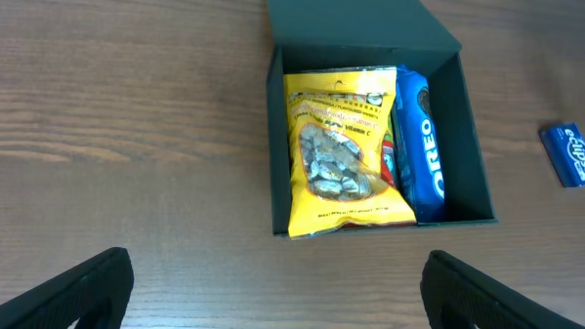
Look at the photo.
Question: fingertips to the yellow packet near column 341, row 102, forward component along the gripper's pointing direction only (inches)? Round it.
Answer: 8 in

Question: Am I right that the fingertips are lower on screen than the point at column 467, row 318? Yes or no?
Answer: no

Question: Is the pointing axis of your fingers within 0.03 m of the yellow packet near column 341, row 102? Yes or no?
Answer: no

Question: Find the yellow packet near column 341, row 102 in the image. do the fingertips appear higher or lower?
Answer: lower

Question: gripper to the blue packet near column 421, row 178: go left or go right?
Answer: right

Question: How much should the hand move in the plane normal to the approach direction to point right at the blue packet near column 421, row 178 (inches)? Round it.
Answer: right by 6 in / down by 4 in

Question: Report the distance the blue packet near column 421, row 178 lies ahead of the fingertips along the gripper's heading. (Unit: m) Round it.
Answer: 0.22 m

